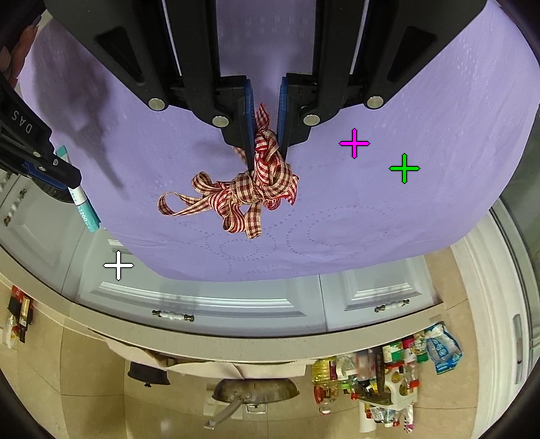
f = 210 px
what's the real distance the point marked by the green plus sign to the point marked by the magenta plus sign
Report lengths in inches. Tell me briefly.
About 3.1 inches, straight-line.

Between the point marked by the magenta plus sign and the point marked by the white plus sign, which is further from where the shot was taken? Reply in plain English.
Looks like the point marked by the white plus sign.

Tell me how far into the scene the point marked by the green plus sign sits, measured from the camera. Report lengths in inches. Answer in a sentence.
The camera is 7.8 inches from the point marked by the green plus sign.

